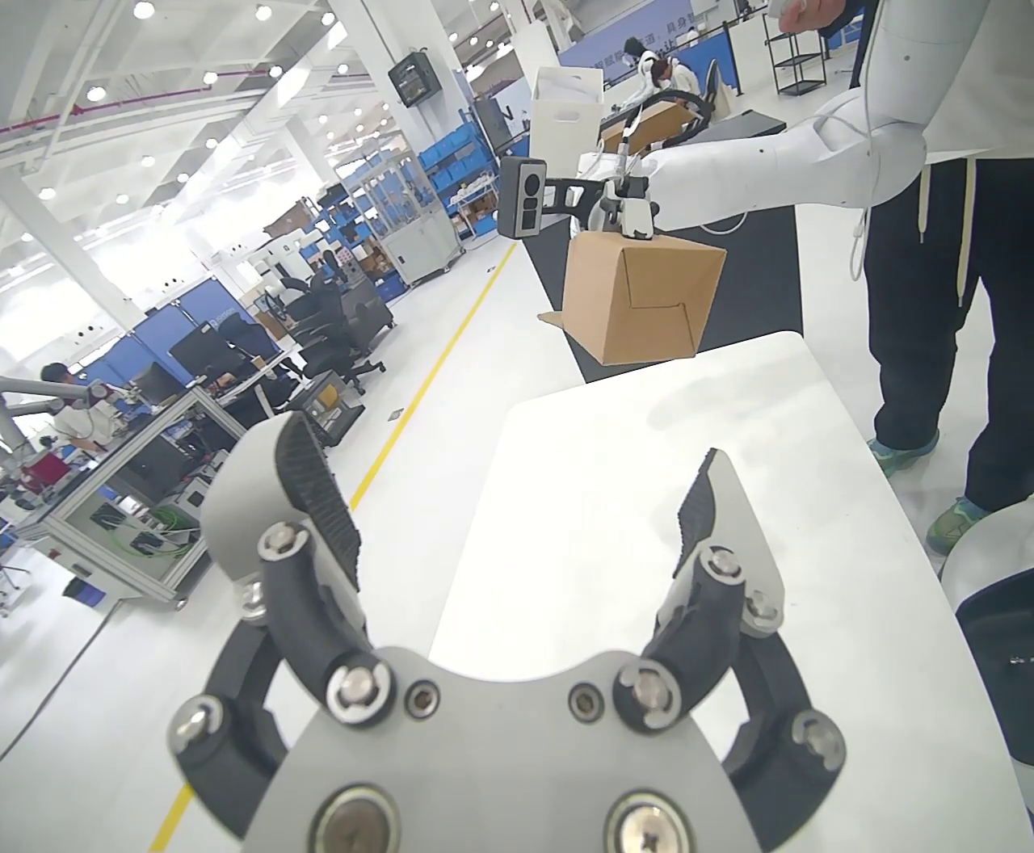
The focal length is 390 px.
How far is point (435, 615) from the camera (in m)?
1.433
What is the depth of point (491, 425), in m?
2.210
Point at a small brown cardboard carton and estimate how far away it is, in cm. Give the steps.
Position in the image: (636, 300)
Edges: (609, 364), (644, 241)
Size in the image = sqrt((644 - 609)^2 + (364 - 241)^2) = 128 px
Actual size ≈ 8.5 cm
Distance from the camera = focal length * actual size / size in the image = 390 * 8.5 / 128 = 25.9 cm
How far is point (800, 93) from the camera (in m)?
4.347
